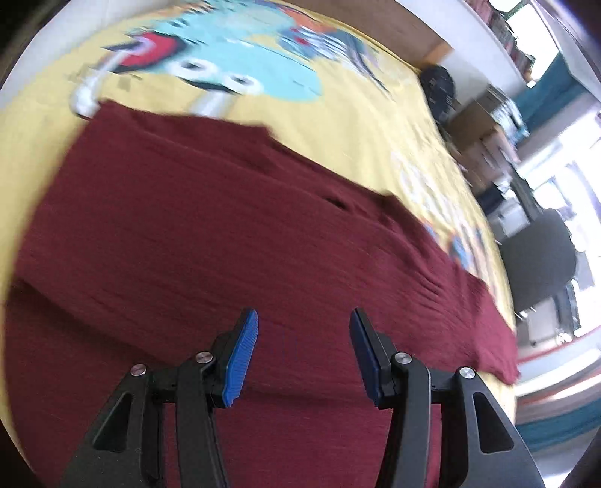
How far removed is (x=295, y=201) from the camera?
20.1cm

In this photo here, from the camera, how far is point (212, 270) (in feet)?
0.485

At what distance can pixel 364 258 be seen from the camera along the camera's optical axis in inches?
8.99

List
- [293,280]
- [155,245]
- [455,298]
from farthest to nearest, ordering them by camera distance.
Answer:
1. [455,298]
2. [293,280]
3. [155,245]

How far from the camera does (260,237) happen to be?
6.79 inches

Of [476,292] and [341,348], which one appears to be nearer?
[341,348]

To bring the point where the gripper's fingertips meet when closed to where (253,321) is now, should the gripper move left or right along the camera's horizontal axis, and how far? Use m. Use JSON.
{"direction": "left", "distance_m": 0.022}

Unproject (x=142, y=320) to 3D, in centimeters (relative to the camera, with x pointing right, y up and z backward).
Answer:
(-9.9, -4.1, -11.5)

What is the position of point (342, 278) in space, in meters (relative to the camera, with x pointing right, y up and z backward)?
(0.037, -0.023, -0.205)

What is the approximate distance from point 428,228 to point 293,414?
34.5 cm

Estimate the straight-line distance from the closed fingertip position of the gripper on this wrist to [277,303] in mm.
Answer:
36

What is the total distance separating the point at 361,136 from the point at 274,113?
0.171 m

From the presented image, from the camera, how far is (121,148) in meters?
0.140

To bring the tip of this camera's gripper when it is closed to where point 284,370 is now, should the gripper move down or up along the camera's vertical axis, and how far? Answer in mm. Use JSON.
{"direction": "down", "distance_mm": 50}

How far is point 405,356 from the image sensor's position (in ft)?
0.238

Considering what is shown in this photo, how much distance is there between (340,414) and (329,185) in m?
0.233

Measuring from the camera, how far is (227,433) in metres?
0.115

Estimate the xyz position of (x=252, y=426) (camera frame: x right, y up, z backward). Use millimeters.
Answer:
(-34, -119, -124)

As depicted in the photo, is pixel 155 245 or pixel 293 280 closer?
pixel 155 245

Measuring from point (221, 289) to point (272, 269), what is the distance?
4.0 cm

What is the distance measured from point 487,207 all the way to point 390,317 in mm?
1806

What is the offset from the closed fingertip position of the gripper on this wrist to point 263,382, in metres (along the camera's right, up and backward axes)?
(-0.026, -0.055, -0.010)

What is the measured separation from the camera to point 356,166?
319 mm

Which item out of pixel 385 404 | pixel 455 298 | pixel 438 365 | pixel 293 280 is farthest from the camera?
pixel 455 298

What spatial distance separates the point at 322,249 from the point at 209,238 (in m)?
0.096

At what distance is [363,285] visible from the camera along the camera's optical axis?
0.716 feet
